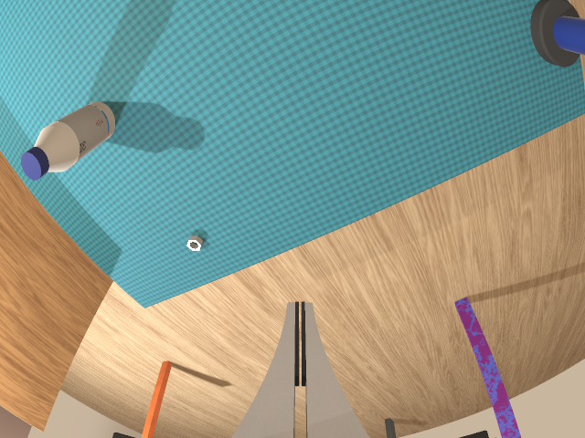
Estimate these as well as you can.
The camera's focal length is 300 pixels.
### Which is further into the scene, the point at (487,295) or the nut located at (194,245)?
The point at (487,295).

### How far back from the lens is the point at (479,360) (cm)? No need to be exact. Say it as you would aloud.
One hundred thirteen centimetres.

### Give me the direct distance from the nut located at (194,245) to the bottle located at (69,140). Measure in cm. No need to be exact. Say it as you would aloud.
Twenty-three centimetres.

